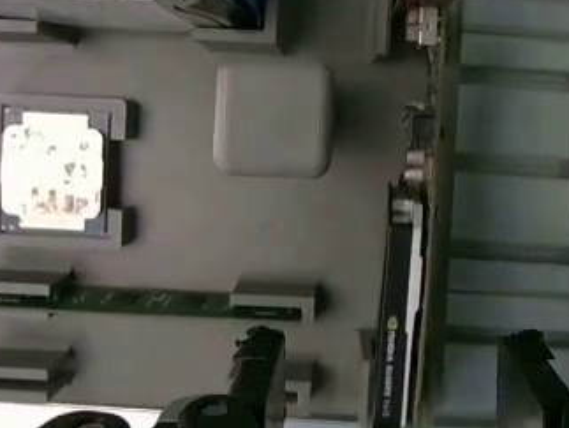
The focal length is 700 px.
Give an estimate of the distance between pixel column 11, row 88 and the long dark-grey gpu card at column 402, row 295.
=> Around 19.8 centimetres.
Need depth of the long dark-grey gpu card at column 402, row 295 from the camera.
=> 23.9 centimetres, roughly.
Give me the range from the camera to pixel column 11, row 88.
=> Maybe 31.6 centimetres.
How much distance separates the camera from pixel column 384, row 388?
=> Somewhere near 24.7 centimetres.
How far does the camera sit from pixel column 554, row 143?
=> It's about 30.3 centimetres away.
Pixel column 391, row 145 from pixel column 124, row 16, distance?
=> That's roughly 12.6 centimetres.
